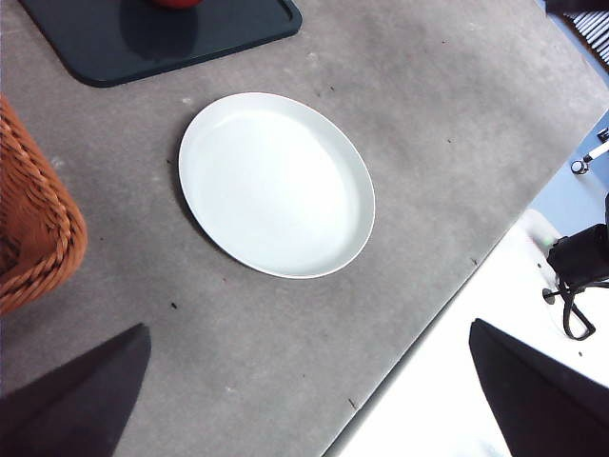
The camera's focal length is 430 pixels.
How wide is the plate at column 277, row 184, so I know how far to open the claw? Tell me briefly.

Roughly 18.8 cm.

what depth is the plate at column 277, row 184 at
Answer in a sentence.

I'd estimate 39.9 cm.

